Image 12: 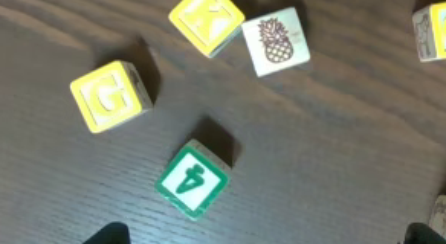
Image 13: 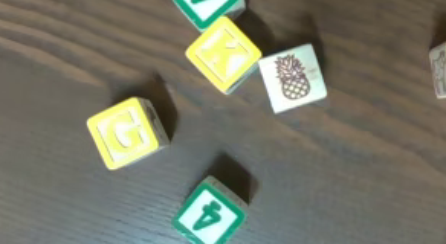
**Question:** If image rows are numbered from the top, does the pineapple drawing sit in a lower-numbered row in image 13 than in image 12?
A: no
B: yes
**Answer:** A

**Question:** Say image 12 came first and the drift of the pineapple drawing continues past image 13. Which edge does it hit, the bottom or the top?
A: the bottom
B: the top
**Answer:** A

